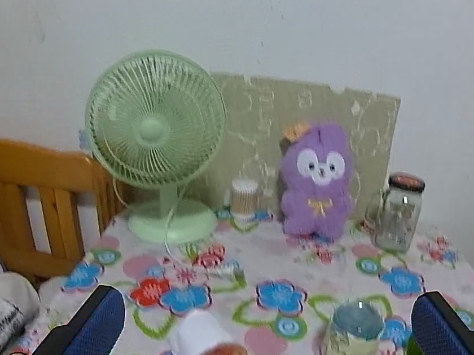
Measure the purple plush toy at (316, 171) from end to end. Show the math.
Actual size ≈ 21.7 cm
Endpoints: (316, 124), (316, 234)
Size in the image = 234 - 124 = 110 px
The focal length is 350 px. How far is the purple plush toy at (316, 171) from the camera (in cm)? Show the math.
Depth = focal length × actual size / size in the image = 350 × 21.7 / 110 = 69.0 cm
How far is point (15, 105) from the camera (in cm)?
66.4
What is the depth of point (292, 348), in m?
0.40
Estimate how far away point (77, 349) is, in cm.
7.6
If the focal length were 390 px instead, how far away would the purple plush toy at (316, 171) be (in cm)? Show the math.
Depth = focal length × actual size / size in the image = 390 × 21.7 / 110 = 76.9 cm
